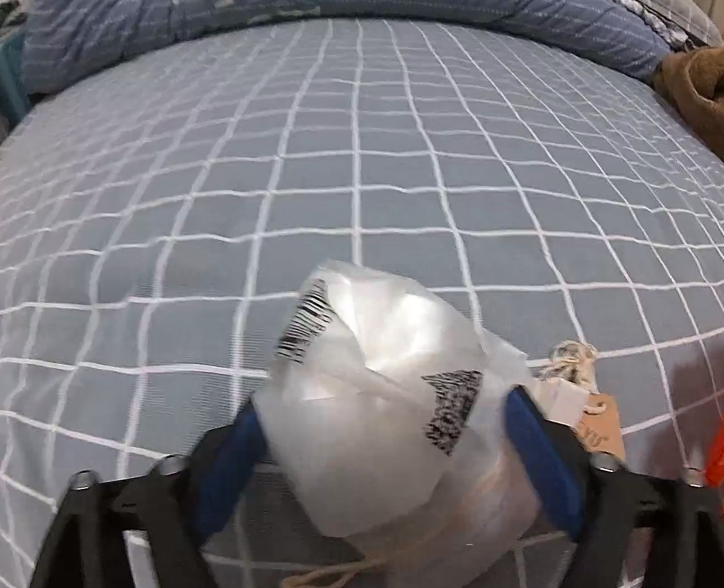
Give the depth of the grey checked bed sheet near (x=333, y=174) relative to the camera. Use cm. about 19.7 centimeters
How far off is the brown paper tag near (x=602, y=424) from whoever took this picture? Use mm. about 109 millimeters
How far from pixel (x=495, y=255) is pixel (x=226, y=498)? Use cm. about 15.1 centimeters
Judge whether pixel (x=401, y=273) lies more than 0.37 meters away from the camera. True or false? false
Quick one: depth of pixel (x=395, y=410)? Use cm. about 7.9 centimeters
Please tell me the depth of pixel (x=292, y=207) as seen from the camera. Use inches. about 7.1 inches
